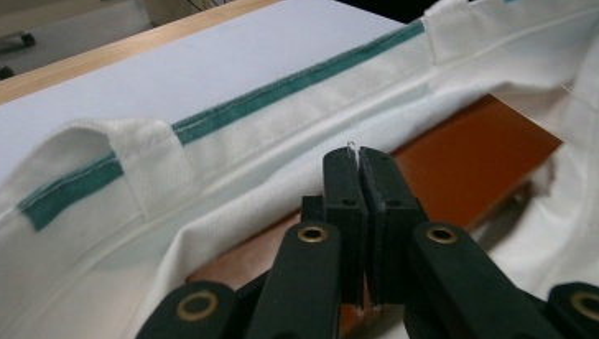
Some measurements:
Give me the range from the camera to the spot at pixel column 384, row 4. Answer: 106.3 centimeters
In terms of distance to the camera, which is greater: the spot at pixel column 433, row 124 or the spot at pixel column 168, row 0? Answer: the spot at pixel column 168, row 0
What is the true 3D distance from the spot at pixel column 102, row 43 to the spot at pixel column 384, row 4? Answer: 138.7 centimeters
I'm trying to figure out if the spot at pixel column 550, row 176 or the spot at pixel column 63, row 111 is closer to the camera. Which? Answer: the spot at pixel column 550, row 176
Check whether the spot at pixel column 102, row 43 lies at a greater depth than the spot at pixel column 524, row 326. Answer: yes
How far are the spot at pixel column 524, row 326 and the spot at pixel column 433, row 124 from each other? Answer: 15.3 centimeters
